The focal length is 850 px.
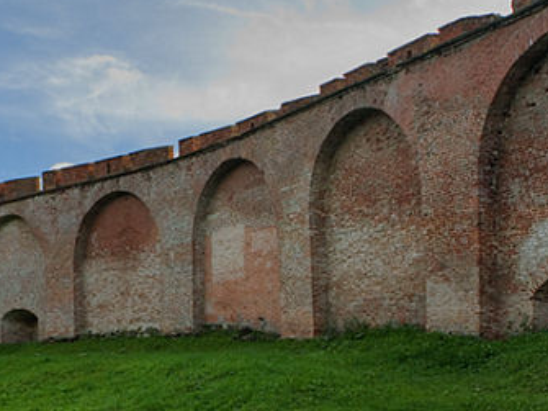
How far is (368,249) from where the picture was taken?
1595 centimetres

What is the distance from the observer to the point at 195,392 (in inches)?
436

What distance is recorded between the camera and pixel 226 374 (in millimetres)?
11657

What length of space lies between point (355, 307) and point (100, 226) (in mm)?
8823

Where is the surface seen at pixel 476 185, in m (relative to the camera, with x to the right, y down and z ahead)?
(3.09, -0.27, 13.85)

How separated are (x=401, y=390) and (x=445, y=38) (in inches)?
259

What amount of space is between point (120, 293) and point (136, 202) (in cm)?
239

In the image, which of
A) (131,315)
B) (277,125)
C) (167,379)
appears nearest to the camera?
(167,379)

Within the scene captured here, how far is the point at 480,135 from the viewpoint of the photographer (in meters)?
13.9

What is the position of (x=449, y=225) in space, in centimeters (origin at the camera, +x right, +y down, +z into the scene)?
(275, 35, 1417)

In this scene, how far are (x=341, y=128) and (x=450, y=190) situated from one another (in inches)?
118

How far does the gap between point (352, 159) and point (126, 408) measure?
7390 millimetres

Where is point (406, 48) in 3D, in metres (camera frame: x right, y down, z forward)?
(2.21, -2.66, 15.38)

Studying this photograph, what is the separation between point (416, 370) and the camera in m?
12.0

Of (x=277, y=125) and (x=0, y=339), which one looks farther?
(x=0, y=339)

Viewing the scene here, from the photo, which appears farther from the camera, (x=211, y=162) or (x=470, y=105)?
(x=211, y=162)

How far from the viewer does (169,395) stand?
11206mm

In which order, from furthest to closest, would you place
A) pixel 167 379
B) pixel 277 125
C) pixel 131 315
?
pixel 131 315
pixel 277 125
pixel 167 379

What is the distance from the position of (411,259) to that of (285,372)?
4714mm

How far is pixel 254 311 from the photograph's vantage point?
18146 mm

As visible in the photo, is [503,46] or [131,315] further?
[131,315]

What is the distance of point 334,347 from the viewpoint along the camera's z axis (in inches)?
572

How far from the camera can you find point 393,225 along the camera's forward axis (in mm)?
15590
